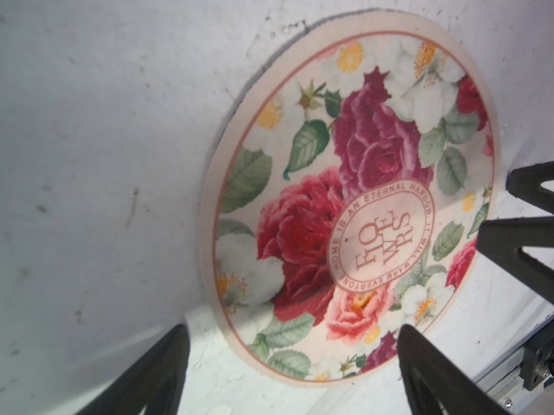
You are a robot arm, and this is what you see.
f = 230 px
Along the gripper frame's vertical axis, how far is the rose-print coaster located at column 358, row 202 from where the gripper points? Move the gripper 0.039 meters up.
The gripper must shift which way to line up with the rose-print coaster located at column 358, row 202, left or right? Easy: right.
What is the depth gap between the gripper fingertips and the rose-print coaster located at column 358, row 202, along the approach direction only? 0.037 meters or so.
